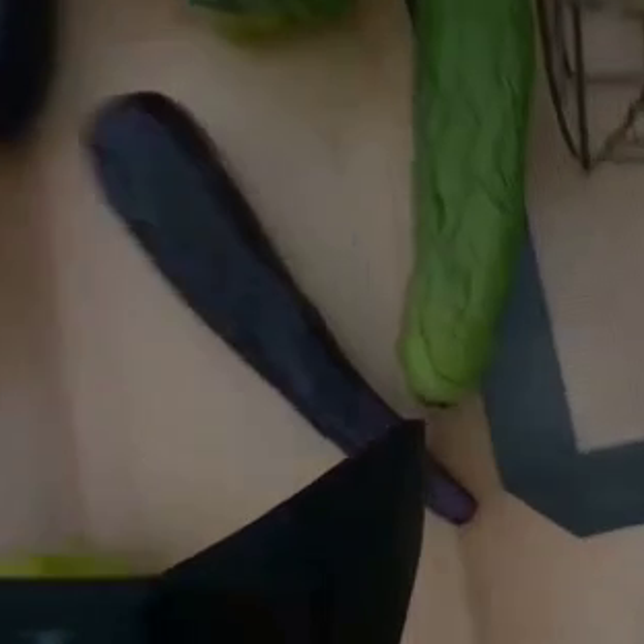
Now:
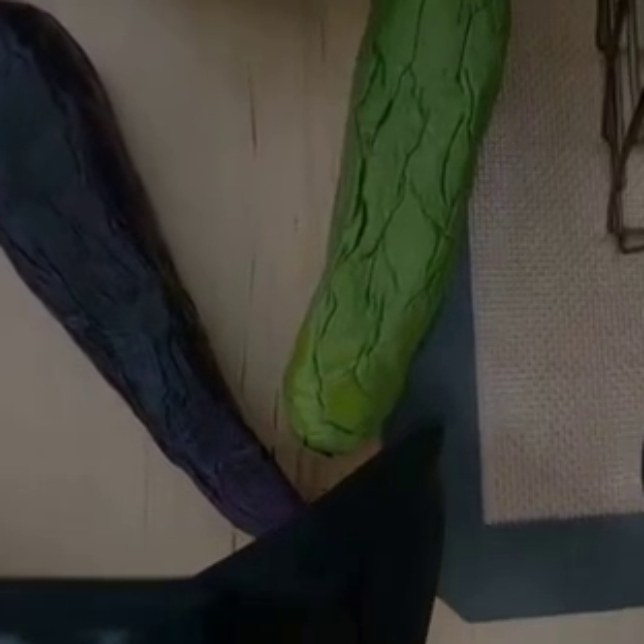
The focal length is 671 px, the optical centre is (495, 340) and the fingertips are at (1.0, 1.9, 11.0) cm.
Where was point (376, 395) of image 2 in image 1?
[474, 347]
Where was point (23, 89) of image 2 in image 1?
[166, 158]
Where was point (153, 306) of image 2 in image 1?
[287, 312]
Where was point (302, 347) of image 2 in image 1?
[408, 322]
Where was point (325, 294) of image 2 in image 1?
[420, 273]
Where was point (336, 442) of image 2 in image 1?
[449, 395]
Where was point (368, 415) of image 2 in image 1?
[470, 366]
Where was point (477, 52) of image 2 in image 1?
[510, 50]
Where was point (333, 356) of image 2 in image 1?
[435, 322]
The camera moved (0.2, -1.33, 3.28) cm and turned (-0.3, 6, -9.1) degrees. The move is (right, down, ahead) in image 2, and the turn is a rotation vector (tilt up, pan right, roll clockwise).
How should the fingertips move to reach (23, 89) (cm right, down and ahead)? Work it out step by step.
Same point in image 1: (166, 158)
Lens distortion: small
With the camera's turn undone = (166, 158) rotated by (0.3, -6, 9.1) degrees = (110, 85)
Parallax in x = 110 - 23 = 87 px
Pixels from centre = 110 - 495 = -385 px
Depth = (focal length * move right - pixels from centre * move ahead) / parallax = (671 * 0.2 - (-385) * 3.28) / 87 = (134.2 - (-1262.8)) / 87 = 1397 / 87 = 16.1 cm
Right of the camera: about -11.5 cm
Down from the camera: about -6.1 cm
Offset = (right, down, depth) - fingertips = (-11.5, -6.1, 16.1) - (1.0, 1.9, 11.0) = (-12.5, -8.0, 5.1) cm
Between the fingers? no
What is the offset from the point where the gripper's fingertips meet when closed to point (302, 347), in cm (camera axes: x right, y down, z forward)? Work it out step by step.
Same point in image 1: (408, 322)
Lens distortion: small
With the camera's turn undone = (408, 322) rotated by (0.3, -6, 9.1) degrees = (340, 299)
Parallax in y = 299 - 347 = -48 px
Pixels from centre = 299 - 340 = -41 px
Depth = (focal length * move down - pixels from centre * move ahead) / parallax = (671 * (-1.33) - (-41) * 3.28) / (-48) = (-892.43 - (-134.48)) / (-48) = -757.95 / (-48) = 15.8 cm
Right of the camera = (x - centre x) * depth / focal length = (302 - 495) * 15.8 / 671 = -4.5 cm
Down from the camera = (y - centre y) * depth / focal length = (347 - 340) * 15.8 / 671 = 0.2 cm
Offset = (right, down, depth) - fingertips = (-4.5, 0.2, 15.8) - (1.0, 1.9, 11.0) = (-5.5, -1.7, 4.8) cm
Between the fingers? no
